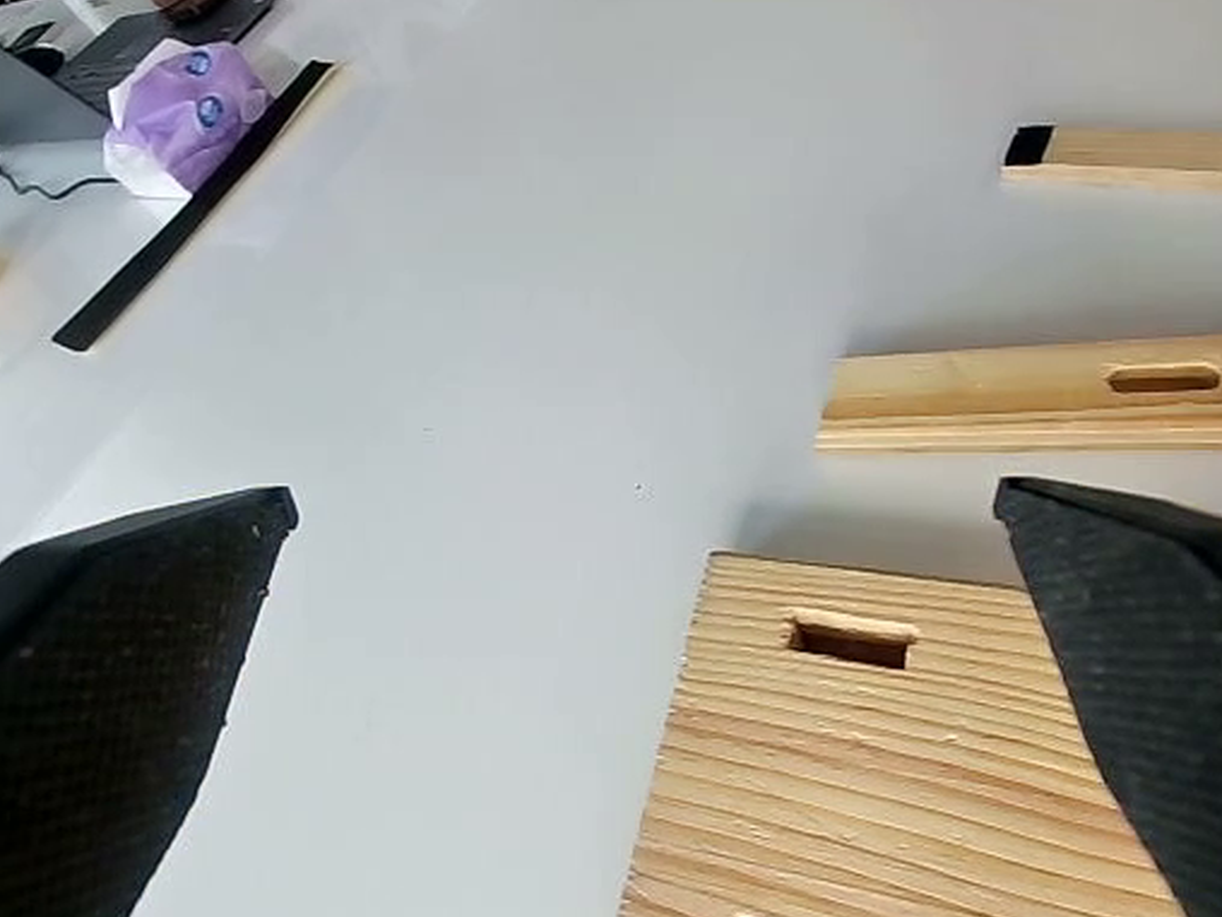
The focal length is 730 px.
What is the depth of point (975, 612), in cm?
21.4
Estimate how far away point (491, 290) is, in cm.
40.6
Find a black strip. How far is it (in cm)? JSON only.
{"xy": [80, 333], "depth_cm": 53.1}
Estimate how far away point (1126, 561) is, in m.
0.069
